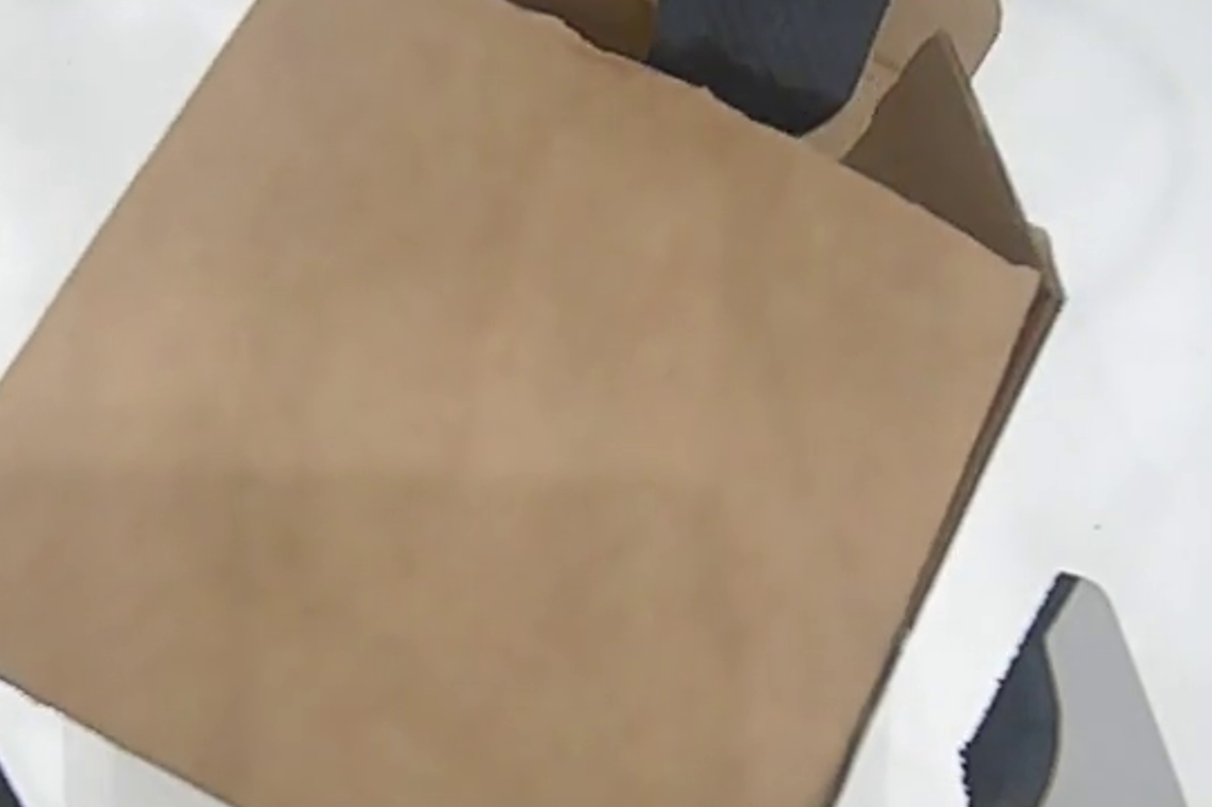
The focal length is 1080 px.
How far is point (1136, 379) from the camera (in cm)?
19.1
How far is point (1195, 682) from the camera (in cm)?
17.9
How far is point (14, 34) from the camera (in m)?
0.189
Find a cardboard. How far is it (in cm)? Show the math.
Position in the image: (487, 456)
Endpoints: (140, 173), (917, 601)
Apparent span = √((917 - 140)² + (601 - 173)²) = 887 px
Physical span ≈ 8.3 cm
Distance = focal length × physical span / apparent span = 1080 × 8.3 / 887 = 10.1 cm
